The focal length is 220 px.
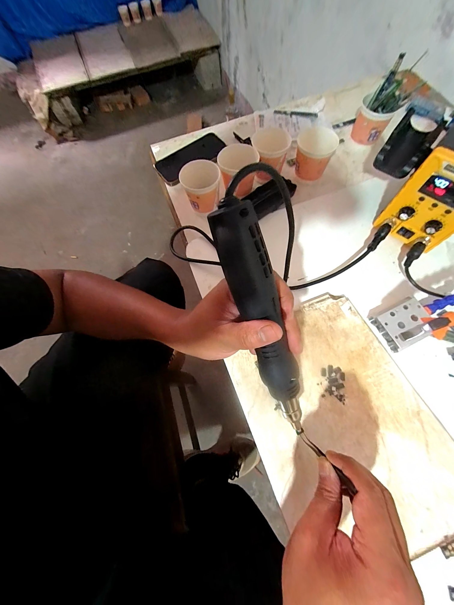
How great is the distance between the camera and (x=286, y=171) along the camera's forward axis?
18.10 inches

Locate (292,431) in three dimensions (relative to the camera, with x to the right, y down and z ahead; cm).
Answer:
(8.3, 16.4, 28.2)

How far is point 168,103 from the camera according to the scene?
1634 mm

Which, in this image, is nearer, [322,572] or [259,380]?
[322,572]

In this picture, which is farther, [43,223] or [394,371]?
[43,223]

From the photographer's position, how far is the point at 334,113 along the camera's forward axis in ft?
1.705

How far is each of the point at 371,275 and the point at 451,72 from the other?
0.589m

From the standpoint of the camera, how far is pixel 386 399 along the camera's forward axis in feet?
0.952

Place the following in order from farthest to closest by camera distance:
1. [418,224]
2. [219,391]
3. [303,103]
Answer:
[219,391], [303,103], [418,224]

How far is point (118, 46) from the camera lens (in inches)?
60.34

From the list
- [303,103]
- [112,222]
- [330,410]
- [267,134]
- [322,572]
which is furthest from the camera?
[112,222]

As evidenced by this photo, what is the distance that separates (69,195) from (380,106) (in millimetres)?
1559

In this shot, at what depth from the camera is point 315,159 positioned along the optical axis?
38.9 centimetres

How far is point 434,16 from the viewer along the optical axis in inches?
20.23

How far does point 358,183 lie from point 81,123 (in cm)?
200.5

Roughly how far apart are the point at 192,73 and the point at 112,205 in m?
1.393

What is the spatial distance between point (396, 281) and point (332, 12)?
1.119 m

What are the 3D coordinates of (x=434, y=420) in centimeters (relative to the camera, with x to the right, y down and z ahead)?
(26.1, 14.8, 28.0)

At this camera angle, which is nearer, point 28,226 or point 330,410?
point 330,410

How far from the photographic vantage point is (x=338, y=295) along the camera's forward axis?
1.160ft

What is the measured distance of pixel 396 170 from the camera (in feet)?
1.077

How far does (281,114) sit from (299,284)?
1.442 ft

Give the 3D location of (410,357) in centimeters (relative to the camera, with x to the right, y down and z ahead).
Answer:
(25.7, 7.7, 31.2)
